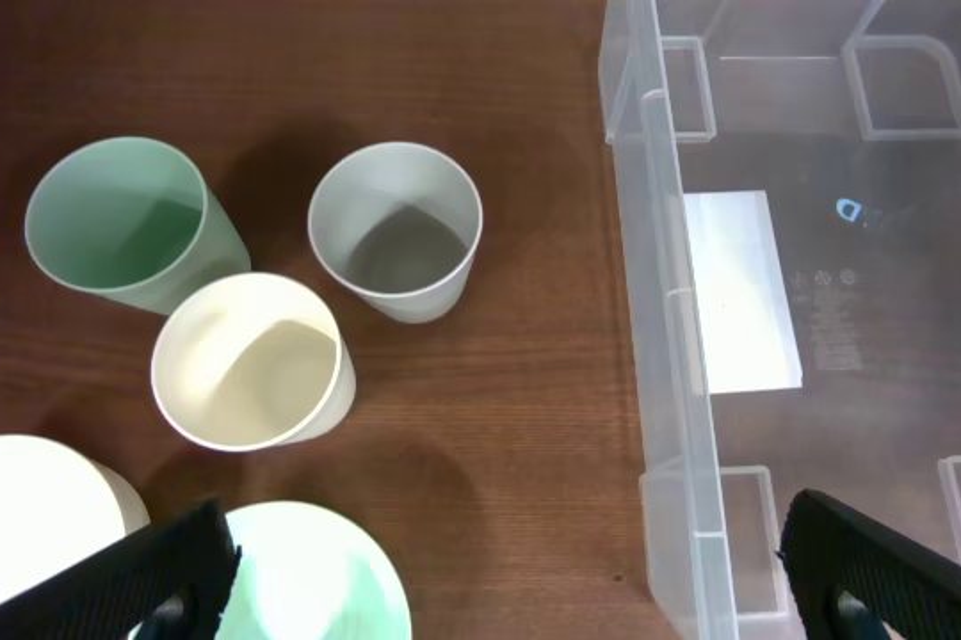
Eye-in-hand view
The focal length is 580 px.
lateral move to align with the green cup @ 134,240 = Left by 20.5 cm.
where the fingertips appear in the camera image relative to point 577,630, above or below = Above.
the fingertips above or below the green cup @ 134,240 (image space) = Below.
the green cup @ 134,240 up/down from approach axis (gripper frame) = Down by 2.5 cm.
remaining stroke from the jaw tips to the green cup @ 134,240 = 22.5 cm.
